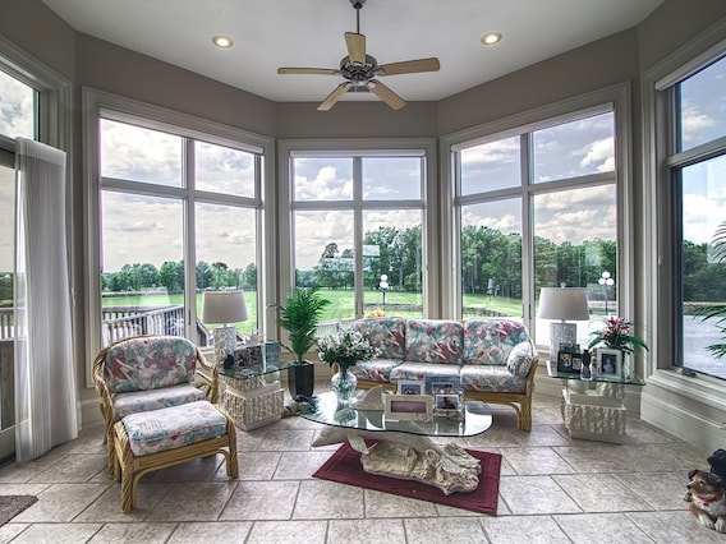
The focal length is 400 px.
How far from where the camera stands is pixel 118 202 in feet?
13.4

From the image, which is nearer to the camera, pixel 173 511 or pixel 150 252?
pixel 173 511

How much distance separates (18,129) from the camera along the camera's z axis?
3218mm

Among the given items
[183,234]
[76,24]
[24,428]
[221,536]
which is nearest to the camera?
[221,536]

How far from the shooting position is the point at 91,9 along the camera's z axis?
3374mm

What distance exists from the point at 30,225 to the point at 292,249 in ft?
9.17

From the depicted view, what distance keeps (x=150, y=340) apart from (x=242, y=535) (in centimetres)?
186

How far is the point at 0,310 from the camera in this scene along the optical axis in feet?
9.97

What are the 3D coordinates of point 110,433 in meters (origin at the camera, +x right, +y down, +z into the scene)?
(-1.74, 1.12, 2.75)

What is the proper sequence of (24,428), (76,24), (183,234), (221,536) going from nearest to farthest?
(221,536) < (24,428) < (76,24) < (183,234)

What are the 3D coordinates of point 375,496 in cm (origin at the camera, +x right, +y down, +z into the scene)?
(8, 142, 254)

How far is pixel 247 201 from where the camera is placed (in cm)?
509

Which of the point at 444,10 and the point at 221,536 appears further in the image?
the point at 444,10

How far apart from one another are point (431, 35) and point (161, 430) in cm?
403

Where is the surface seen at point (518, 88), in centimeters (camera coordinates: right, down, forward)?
(178, -211, 463)

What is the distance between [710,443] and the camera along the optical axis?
10.1 feet

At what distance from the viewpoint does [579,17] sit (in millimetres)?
3649

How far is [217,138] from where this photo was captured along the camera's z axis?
4.72 meters

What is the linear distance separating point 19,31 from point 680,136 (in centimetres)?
552

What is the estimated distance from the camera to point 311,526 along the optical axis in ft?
7.32

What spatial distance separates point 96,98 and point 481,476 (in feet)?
15.2

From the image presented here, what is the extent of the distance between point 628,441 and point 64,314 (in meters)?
4.78

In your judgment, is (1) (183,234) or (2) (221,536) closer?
(2) (221,536)
